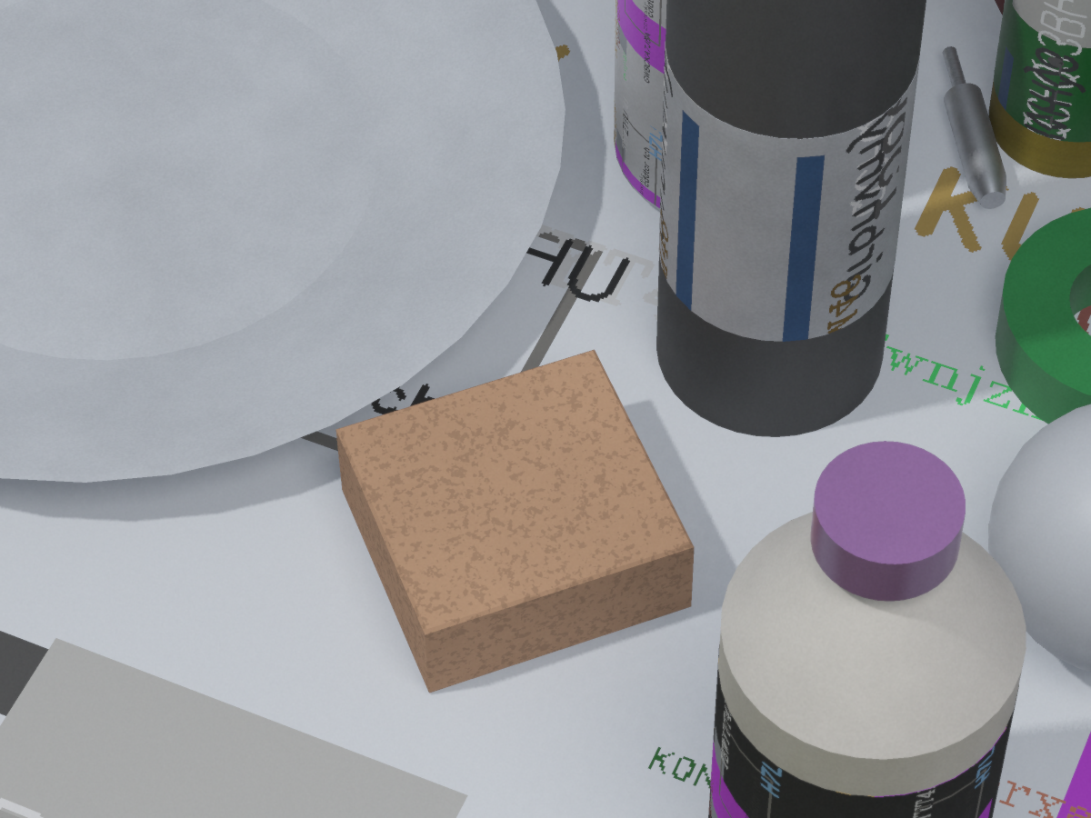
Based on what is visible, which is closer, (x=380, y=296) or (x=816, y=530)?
(x=816, y=530)

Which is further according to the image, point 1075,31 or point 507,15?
point 507,15

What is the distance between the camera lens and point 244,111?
35.27 inches

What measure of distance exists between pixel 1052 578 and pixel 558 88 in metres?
0.215

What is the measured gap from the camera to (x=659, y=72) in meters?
0.830

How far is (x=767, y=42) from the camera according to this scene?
0.718 meters

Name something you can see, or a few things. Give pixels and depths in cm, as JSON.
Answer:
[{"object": "plug", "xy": [974, 136], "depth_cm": 87.9}]

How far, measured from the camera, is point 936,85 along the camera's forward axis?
90.5cm

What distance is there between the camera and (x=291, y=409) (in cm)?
81.5

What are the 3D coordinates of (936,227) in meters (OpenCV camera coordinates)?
(0.107, -0.049, 0.873)

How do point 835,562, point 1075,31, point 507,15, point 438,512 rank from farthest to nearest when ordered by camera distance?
1. point 507,15
2. point 1075,31
3. point 438,512
4. point 835,562

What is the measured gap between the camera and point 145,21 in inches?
36.11

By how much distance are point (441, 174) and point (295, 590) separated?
0.134 metres

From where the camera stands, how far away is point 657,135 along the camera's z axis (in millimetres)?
850

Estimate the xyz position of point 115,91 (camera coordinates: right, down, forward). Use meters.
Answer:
(-0.121, -0.089, 0.901)

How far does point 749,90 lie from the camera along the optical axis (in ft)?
2.394

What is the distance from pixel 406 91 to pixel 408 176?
3.1cm

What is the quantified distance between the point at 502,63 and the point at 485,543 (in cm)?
17.0
